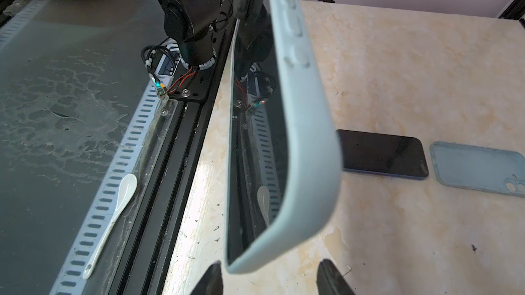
Question: To keep clear of the phone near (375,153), which way should the gripper head, right or left, from the camera's view?
Answer: left

Question: Would tapping the phone from the right move it closer to the middle of the image?
Answer: yes

